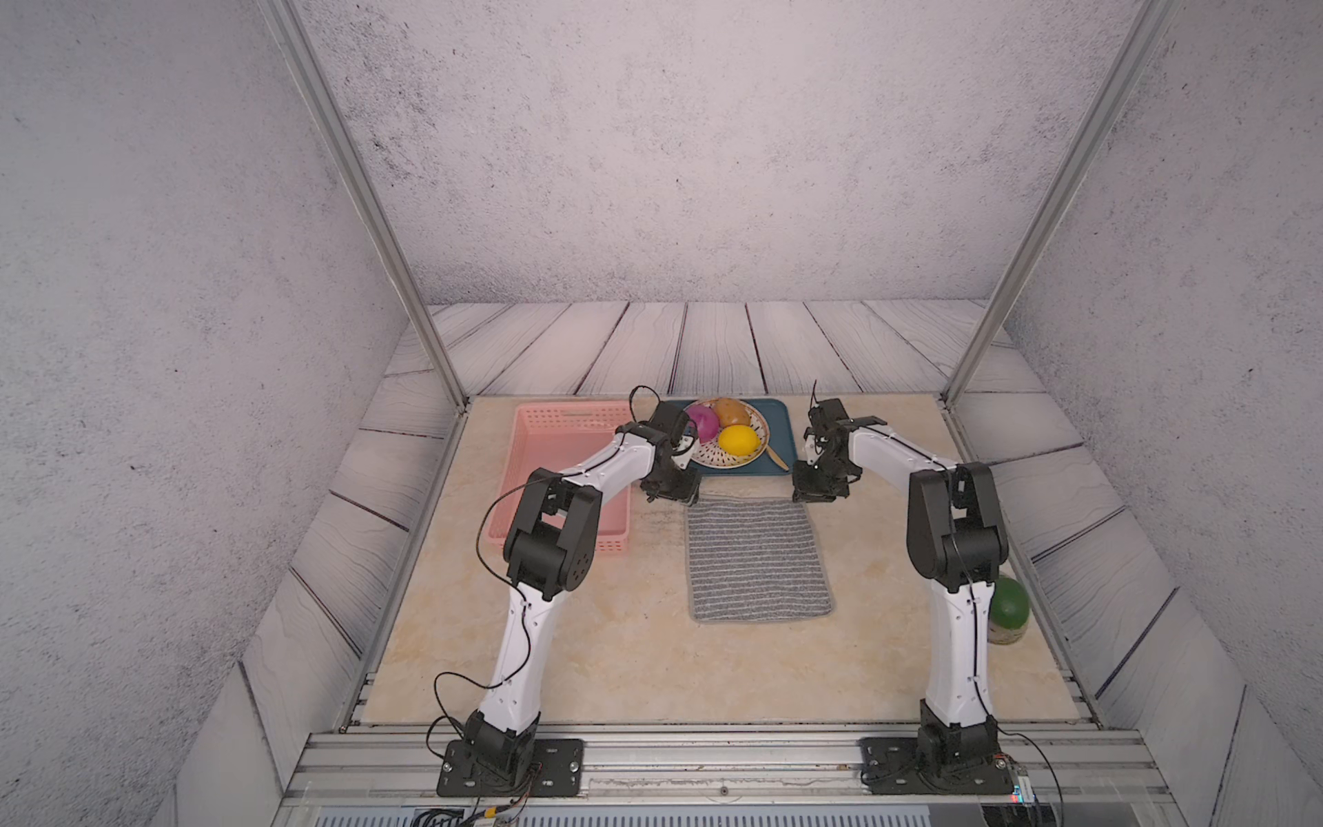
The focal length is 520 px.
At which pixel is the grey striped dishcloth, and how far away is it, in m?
(751, 559), 0.958 m
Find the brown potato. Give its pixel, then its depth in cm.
(732, 411), 113.8 cm
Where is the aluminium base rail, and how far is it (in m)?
(1058, 766), 0.755 m
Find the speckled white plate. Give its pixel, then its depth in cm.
(710, 454), 111.3 cm
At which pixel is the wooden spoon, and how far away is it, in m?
(771, 453), 1.125 m
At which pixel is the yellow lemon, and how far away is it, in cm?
(736, 440), 110.0 cm
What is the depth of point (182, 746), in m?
0.576
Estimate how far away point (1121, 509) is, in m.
0.802
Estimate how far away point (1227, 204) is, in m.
0.640
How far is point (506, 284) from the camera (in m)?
1.050
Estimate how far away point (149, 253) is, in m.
0.535
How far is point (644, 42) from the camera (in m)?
0.752
